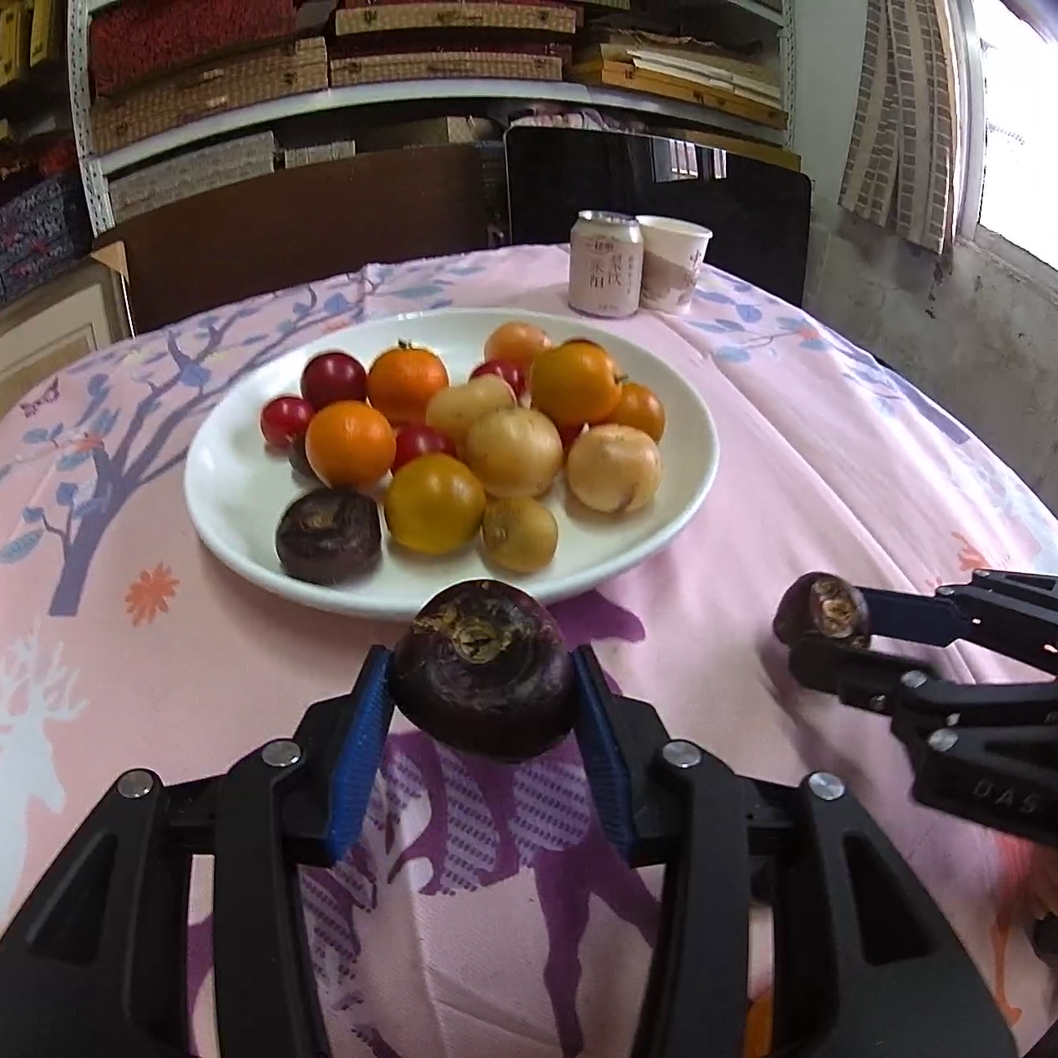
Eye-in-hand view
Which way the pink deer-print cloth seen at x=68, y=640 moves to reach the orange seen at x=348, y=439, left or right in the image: right.
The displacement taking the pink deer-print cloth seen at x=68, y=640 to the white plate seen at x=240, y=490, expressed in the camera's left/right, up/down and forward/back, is 79 millimetres right, 72 millimetres up and 48 millimetres forward.
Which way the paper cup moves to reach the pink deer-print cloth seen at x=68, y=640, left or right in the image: left.
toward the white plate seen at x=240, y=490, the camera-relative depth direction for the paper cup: closer
